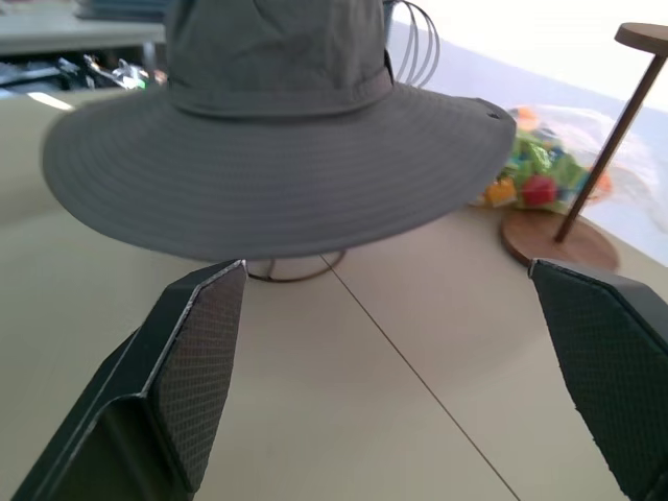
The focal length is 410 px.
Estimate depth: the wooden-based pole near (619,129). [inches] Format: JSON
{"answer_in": 17.1}
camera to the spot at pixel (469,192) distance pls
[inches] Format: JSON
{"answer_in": 7.8}
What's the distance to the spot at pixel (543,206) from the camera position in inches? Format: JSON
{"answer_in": 20.7}
